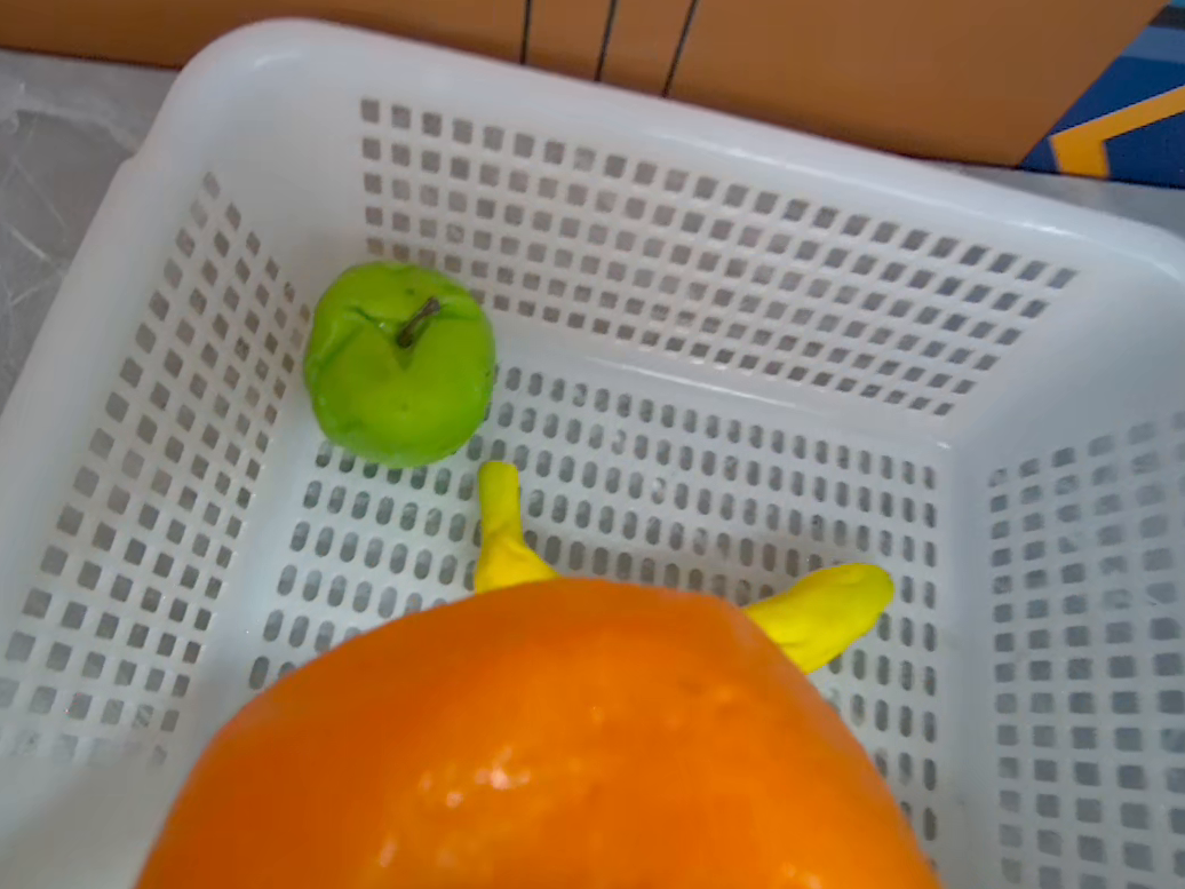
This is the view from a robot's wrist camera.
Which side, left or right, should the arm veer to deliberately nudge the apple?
Left.

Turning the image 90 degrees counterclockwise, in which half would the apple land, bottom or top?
Bottom.

